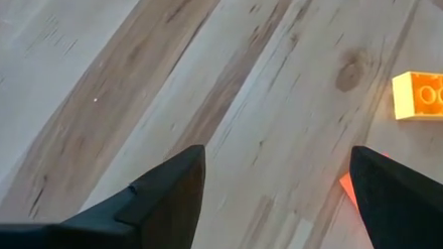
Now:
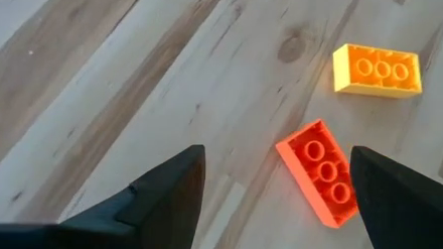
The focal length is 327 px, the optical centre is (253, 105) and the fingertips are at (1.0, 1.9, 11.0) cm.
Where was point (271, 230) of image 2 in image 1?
out of view
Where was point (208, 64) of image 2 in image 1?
[268, 98]
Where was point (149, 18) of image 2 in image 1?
[207, 54]
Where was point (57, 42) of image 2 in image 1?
[120, 86]
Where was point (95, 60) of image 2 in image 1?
[158, 102]
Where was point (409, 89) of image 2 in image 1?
out of view
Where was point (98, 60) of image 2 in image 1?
[161, 102]
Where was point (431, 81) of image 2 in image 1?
out of view
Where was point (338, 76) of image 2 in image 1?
[400, 104]
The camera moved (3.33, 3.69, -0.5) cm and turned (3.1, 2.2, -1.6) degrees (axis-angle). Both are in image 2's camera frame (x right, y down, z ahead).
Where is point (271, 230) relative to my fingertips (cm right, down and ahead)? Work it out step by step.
In image 1: out of view, so can't triangulate
Depth by eye ≈ 21.7 cm
Right of the camera = (x - centre x) × depth / focal length = (271 - 253) × 21.7 / 327 = 1.2 cm
Down from the camera = (y - centre y) × depth / focal length = (230 - 105) × 21.7 / 327 = 8.3 cm
From the fingertips = (right, down, depth) - fingertips = (1.2, 8.3, 21.7) - (1.0, 1.9, 11.0) = (0.2, 6.4, 10.7) cm
Between the fingers? no
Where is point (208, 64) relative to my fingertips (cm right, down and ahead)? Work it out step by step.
In image 1: (268, 98)
Lens distortion: small
With the camera's turn undone = (268, 98) rotated by (-3.1, -2.2, 1.6) degrees = (255, 116)
Shift in y = 116 - 64 = 52 px
Pixels from centre = 116 - 105 = 11 px
Depth = (focal length × move down - pixels from centre × move ahead) / shift = (327 × 3.69 - 11 × (-0.5)) / 52 = (1206.63 - (-5.5)) / 52 = 1212.13 / 52 = 23.3 cm
Right of the camera = (x - centre x) × depth / focal length = (208 - 253) × 23.3 / 327 = -3.2 cm
Down from the camera = (y - centre y) × depth / focal length = (64 - 105) × 23.3 / 327 = -2.9 cm
From the fingertips = (right, down, depth) - fingertips = (-3.2, -2.9, 23.3) - (1.0, 1.9, 11.0) = (-4.2, -4.8, 12.3) cm
Between the fingers? no
